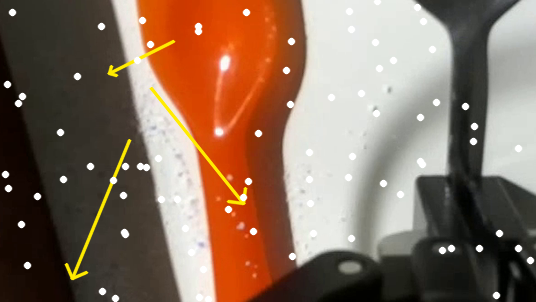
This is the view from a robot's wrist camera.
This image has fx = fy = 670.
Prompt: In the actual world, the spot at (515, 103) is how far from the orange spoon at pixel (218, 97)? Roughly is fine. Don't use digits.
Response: seven centimetres

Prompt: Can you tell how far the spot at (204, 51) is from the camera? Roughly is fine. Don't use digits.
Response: sixteen centimetres

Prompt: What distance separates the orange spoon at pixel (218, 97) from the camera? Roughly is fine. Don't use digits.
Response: sixteen centimetres

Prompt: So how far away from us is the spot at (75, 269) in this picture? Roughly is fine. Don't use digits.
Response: twenty centimetres

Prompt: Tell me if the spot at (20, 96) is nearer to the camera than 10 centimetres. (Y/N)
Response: N

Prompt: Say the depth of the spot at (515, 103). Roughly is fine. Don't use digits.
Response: sixteen centimetres

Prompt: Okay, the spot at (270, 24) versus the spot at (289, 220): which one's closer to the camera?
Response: the spot at (270, 24)

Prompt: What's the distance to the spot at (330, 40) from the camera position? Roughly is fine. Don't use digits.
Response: sixteen centimetres

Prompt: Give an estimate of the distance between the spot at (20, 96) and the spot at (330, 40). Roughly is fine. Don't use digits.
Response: eight centimetres

